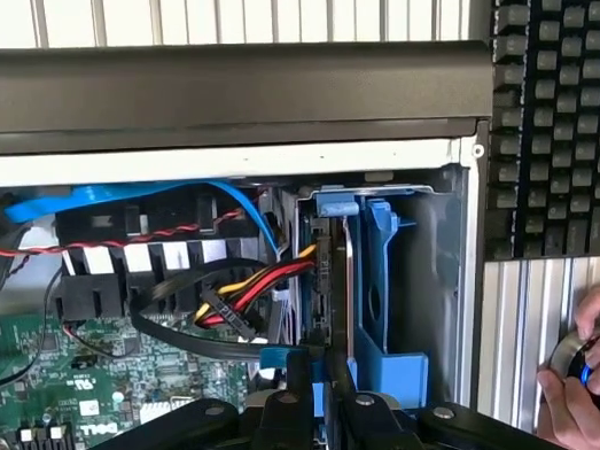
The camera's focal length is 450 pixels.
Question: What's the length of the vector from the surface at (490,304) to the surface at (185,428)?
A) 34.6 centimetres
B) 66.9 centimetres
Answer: A)

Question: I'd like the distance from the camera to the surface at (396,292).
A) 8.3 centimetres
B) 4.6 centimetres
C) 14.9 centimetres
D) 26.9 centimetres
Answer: D)

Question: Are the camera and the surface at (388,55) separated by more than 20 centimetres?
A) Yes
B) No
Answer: B)

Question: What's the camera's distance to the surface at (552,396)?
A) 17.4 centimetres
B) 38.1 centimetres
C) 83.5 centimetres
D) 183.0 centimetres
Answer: B)

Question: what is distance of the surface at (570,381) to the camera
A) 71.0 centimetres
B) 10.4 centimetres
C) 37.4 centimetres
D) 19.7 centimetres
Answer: C)

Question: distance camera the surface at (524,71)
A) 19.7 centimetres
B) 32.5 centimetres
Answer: B)

